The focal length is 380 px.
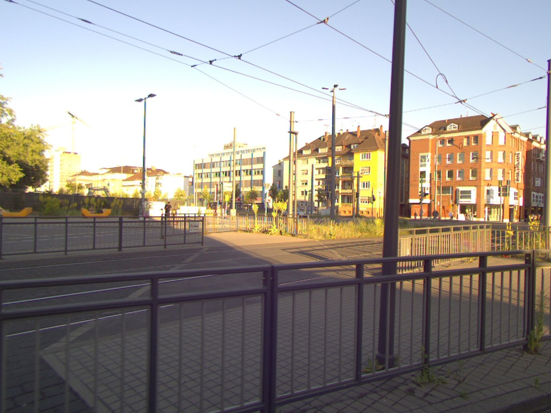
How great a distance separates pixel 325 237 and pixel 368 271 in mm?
8269

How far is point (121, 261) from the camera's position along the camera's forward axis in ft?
28.1

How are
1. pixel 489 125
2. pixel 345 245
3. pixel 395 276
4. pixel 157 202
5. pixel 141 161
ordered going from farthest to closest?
1. pixel 489 125
2. pixel 157 202
3. pixel 141 161
4. pixel 345 245
5. pixel 395 276

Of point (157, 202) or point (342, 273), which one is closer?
point (342, 273)

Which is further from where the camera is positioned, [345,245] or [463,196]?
[463,196]

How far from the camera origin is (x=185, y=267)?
7.99 m

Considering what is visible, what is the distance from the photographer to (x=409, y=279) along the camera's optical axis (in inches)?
279

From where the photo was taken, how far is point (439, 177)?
8008cm

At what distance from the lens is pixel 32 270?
725 cm

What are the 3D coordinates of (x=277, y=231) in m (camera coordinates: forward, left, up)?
(17.56, -0.07, -1.11)

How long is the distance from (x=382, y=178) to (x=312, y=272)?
4.97m

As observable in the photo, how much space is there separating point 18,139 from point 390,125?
58.1m

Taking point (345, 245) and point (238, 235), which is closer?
point (345, 245)

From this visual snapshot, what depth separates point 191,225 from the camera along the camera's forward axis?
12.4 metres

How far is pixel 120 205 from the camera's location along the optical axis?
1854 inches

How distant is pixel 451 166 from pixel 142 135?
6838cm

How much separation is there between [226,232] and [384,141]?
14263 mm

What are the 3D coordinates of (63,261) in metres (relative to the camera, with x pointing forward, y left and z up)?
(8.31, 4.68, -1.17)

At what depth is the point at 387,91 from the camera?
316 centimetres

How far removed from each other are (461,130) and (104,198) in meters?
67.1

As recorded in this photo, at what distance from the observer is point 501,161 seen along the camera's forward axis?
248 feet

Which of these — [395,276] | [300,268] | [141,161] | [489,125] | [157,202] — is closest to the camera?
[395,276]

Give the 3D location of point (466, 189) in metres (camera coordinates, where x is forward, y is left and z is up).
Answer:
(76.56, -37.21, 3.12)
